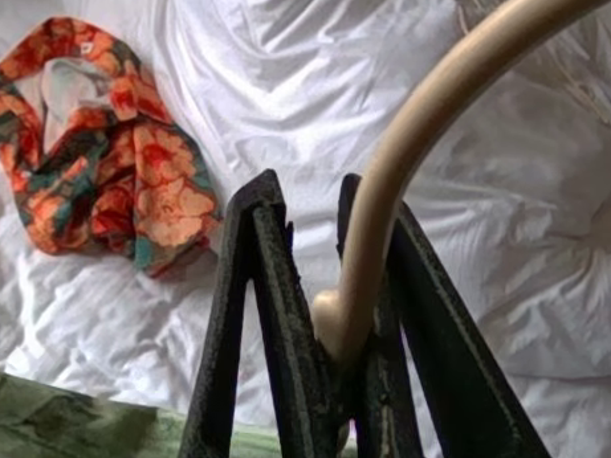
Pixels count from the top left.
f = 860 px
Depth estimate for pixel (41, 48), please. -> 48.1 in.
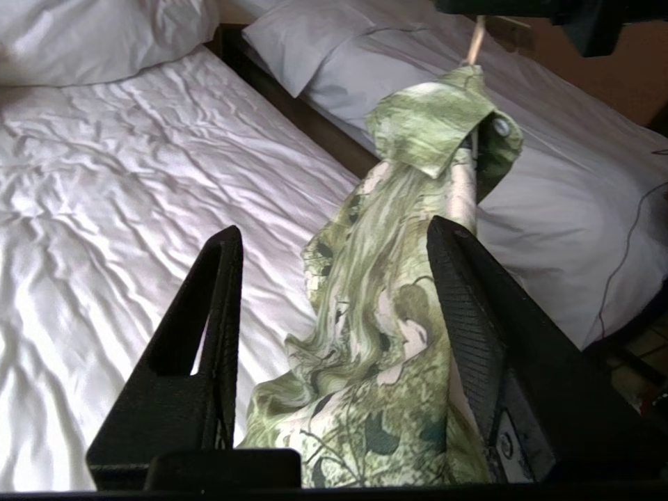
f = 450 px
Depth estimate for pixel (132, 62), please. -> 36.9 in.
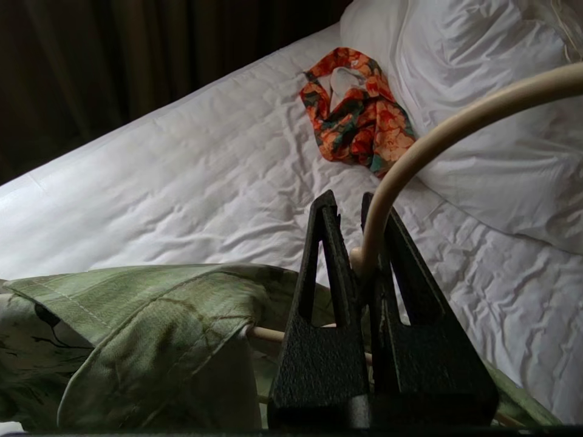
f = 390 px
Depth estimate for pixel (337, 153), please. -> 38.4 in.
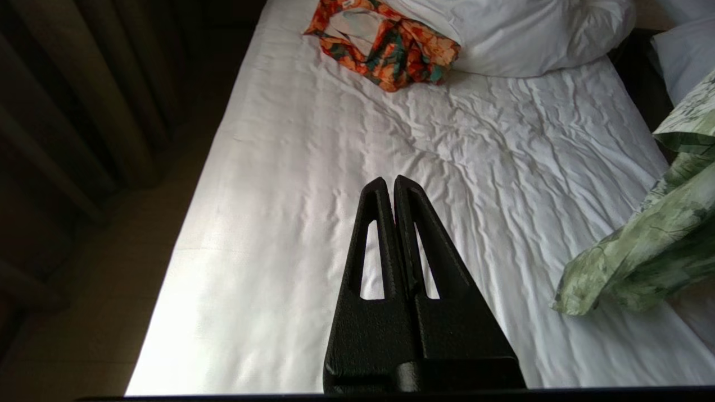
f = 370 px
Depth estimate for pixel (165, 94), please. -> 58.6 in.
